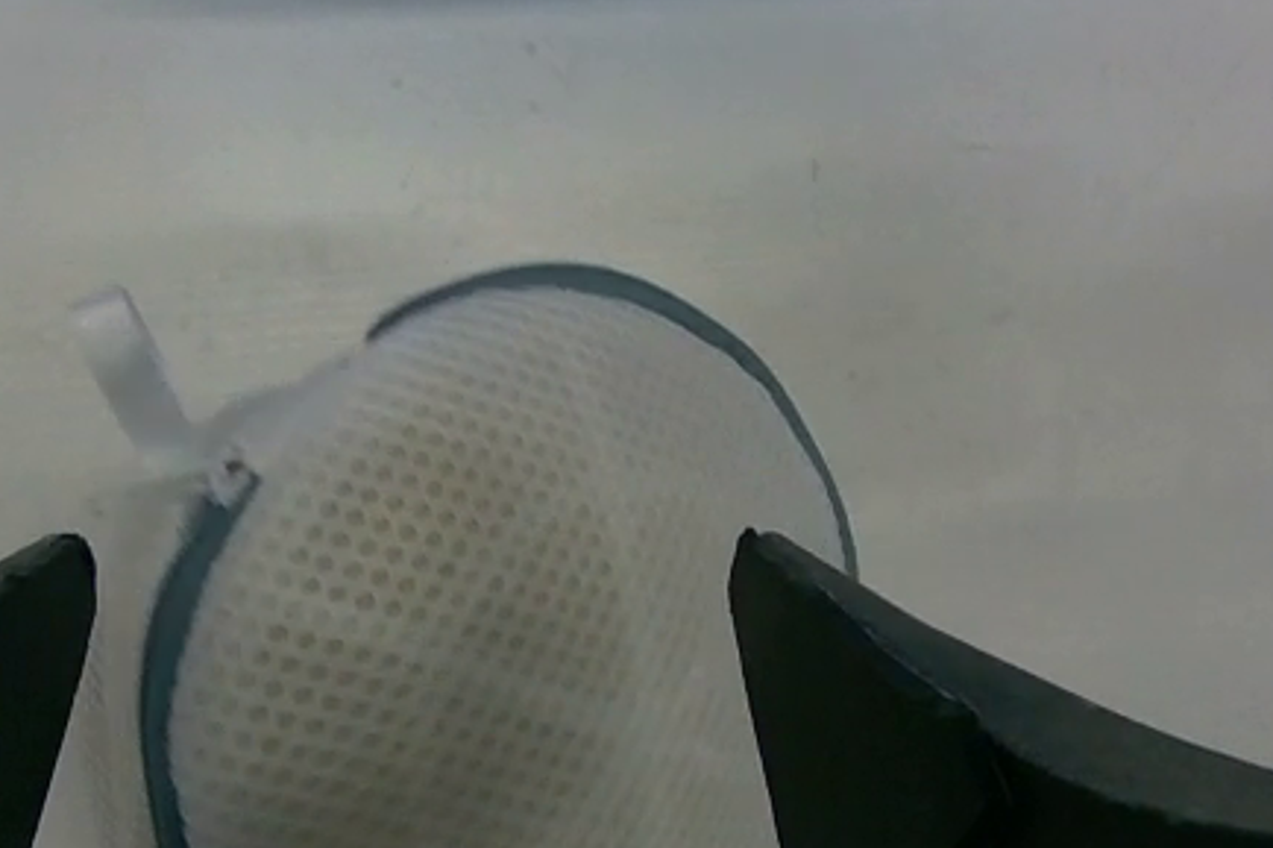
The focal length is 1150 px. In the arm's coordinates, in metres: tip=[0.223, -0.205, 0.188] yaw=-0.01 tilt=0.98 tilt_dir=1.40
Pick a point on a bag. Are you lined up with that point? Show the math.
Bag: pixel (473, 685)
Where the gripper would land if lowered straight down: (387, 547)
Offset right in the image ≈ 0.014 m
Offset up in the image ≈ -0.022 m
Image right, in the arm's axes = (cos(yaw), sin(yaw)) = (cos(-0.01), sin(-0.01)) = (1.000, -0.010)
Image up, in the arm's axes = (-sin(yaw), cos(yaw)) = (0.010, 1.000)
Move = offset right × image right + offset up × image up = 0.014 × (1.000, -0.010) + (-0.022) × (0.010, 1.000) = (0.014, -0.022) m
Goal = tip + move = (0.223, -0.205) + (0.014, -0.022) = (0.237, -0.227) m
Length of the move = √(0.014² + (-0.022)²) = 0.026 m
Lined up (within 0.02 m)? 0.026 ≥ 0.02, so no
